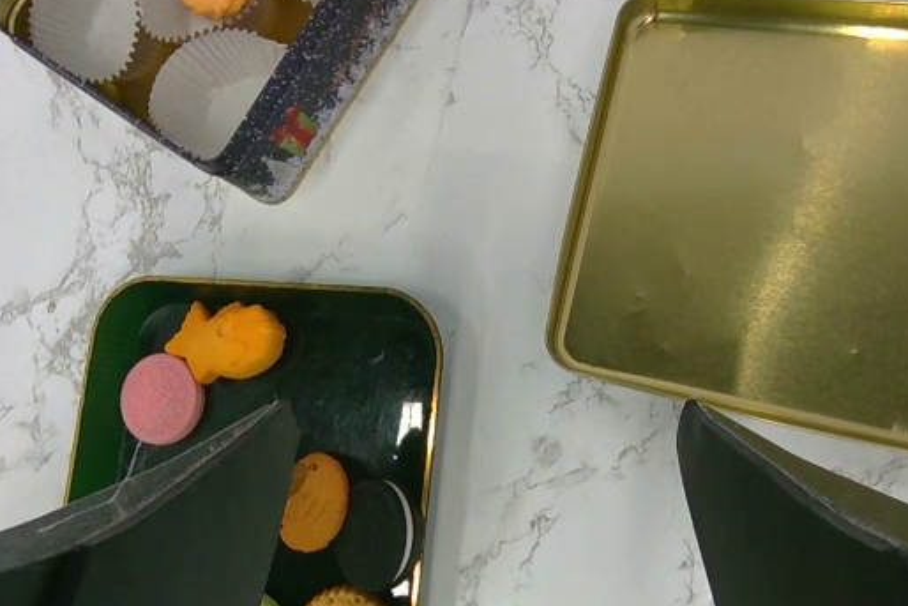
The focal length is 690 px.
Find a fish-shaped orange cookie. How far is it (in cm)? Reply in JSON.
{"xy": [237, 343], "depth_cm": 31.7}
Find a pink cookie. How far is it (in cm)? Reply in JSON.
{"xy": [163, 396], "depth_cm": 33.5}
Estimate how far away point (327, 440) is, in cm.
31.9
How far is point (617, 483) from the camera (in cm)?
28.9
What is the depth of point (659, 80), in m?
0.30
